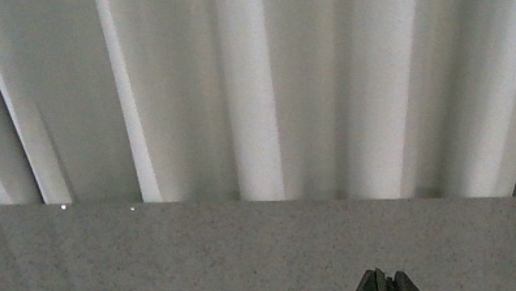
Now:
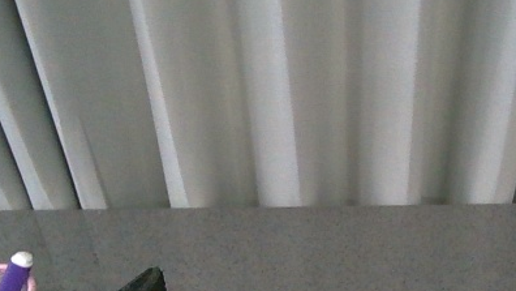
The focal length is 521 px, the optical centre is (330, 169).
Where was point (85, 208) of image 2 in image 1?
[48, 202]
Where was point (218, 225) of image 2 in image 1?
[194, 222]
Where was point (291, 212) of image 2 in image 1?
[274, 206]
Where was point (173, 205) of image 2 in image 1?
[145, 199]
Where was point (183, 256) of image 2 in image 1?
[154, 258]
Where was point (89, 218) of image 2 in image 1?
[51, 214]
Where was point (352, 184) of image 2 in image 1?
[340, 176]
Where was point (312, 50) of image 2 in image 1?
[295, 29]
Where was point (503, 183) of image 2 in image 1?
[504, 173]
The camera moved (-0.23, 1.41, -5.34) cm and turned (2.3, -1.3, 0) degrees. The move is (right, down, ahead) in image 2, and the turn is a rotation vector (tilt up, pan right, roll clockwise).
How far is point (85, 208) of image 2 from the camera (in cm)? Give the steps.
Match in image 1: (48, 202)
Lens distortion: small
Without the rotation = (48, 202) rotated by (-2.3, 1.3, 0) degrees = (62, 223)
Parallax in x = 62 - 85 = -23 px
Pixels from centre = 62 - 330 = -268 px
Depth = (focal length · move right - pixels from centre · move ahead) / parallax = (521 · (-0.23) - (-268) · (-5.34)) / (-23) = (-119.83 - 1431.12) / (-23) = -1550.95 / (-23) = 67.4 cm
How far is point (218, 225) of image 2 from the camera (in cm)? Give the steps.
Match in image 1: (194, 222)
Lens distortion: small
Without the rotation = (194, 222) rotated by (-2.3, 1.3, 0) degrees = (206, 243)
Parallax in y = 243 - 225 = 18 px
Pixels from centre = 243 - 169 = 74 px
Depth = (focal length · move down - pixels from centre · move ahead) / parallax = (521 · 1.41 - 74 · (-5.34)) / 18 = (734.61 - (-395.16)) / 18 = 1129.77 / 18 = 62.8 cm
